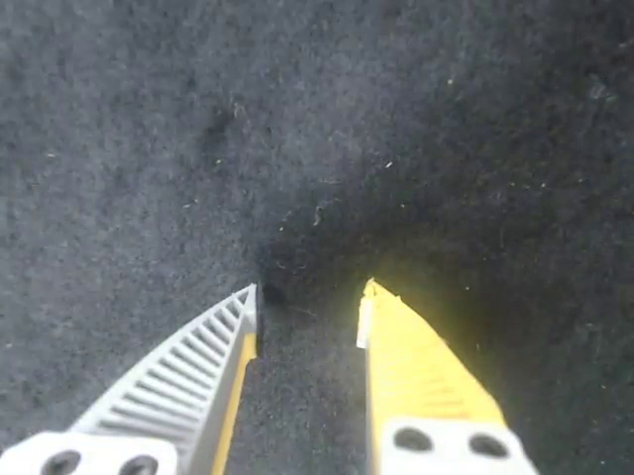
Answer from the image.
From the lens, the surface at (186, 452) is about 74 mm away.
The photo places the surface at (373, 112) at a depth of 109 mm.
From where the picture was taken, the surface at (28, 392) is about 137 mm away.
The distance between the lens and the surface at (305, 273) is 123 mm.
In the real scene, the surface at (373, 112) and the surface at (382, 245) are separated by 35 mm, point to point.
